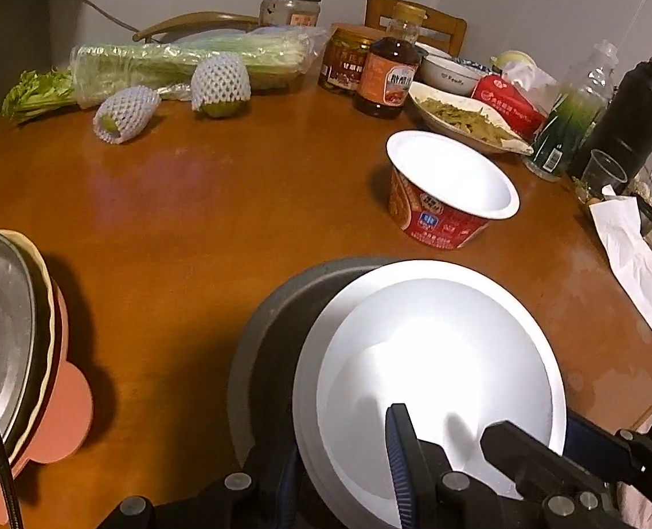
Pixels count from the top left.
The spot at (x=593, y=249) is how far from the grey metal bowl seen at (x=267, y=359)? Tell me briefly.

approx 405 mm

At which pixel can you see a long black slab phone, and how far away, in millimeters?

I can't tell, because I don't see any long black slab phone.

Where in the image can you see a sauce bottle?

(x=390, y=72)

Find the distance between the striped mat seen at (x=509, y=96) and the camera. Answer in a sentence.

I can't find the striped mat in this picture.

